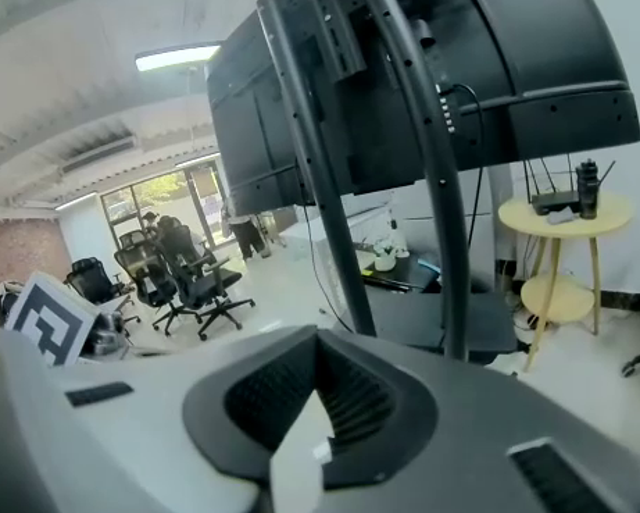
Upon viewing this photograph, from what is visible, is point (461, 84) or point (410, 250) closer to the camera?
point (461, 84)

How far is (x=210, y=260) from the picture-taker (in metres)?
2.235

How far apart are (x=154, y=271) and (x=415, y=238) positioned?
2453mm

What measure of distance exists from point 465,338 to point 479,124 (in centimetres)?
41.1

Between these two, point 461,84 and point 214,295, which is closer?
point 461,84

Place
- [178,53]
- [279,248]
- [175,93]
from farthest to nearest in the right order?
1. [279,248]
2. [175,93]
3. [178,53]

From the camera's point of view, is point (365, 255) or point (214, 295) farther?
point (365, 255)

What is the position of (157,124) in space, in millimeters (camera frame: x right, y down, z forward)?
(-2907, -2204, 2655)

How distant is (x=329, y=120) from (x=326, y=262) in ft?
3.633

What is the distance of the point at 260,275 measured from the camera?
3.003 meters

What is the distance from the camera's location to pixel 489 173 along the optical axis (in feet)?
2.676

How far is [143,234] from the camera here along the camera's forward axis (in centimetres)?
177.4

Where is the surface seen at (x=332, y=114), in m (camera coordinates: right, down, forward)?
(0.029, -0.309, 0.393)

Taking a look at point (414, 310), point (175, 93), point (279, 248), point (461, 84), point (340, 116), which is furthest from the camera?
point (279, 248)

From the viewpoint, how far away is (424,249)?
1.243m

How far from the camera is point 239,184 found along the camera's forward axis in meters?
0.688

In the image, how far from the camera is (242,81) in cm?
41.9

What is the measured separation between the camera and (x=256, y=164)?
24.20 inches

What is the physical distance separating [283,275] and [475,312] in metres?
2.442

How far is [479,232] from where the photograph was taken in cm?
96.9

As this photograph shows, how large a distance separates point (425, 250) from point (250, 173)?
109.4 centimetres

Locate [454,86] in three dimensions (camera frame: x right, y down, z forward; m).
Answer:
(0.255, -0.300, 0.269)

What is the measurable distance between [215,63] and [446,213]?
3.055 feet
